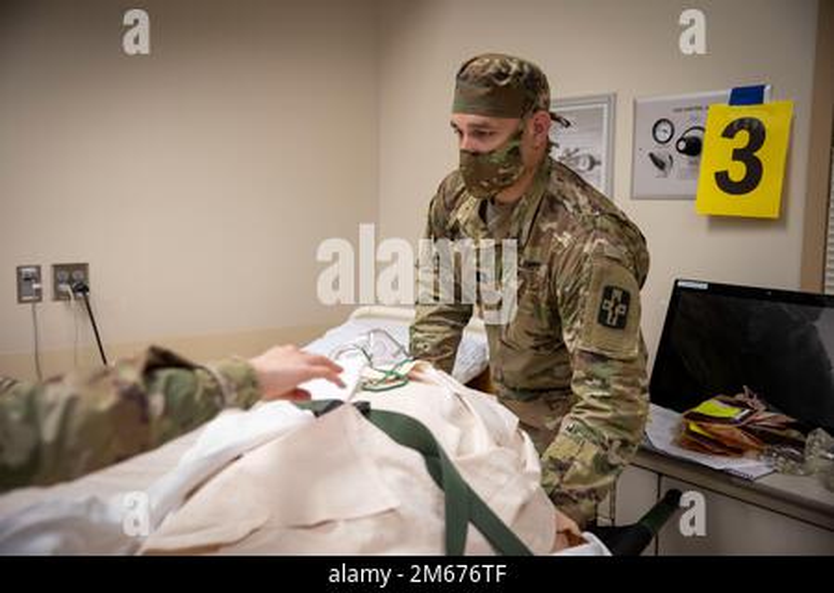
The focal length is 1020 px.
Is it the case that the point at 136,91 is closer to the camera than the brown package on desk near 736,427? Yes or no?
no

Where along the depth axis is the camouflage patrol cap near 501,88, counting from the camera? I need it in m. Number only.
2.307

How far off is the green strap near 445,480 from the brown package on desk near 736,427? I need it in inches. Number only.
44.2

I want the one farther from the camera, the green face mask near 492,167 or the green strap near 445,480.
green face mask

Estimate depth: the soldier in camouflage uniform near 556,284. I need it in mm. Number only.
2359

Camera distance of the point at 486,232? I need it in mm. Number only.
2575

